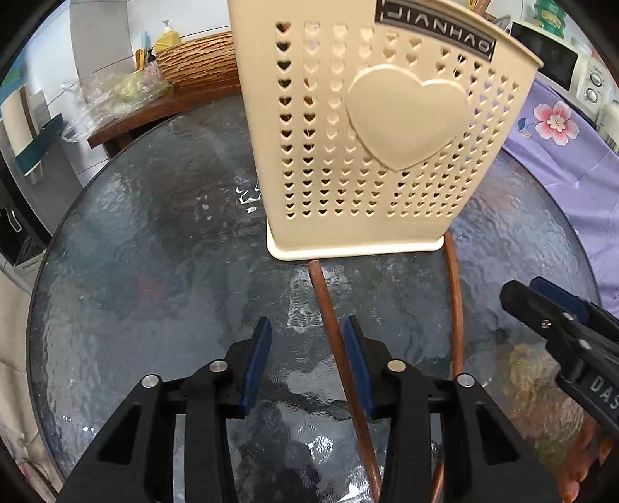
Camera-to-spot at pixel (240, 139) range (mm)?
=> 255
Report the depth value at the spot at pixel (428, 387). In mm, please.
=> 64
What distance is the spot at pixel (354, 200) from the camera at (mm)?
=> 121
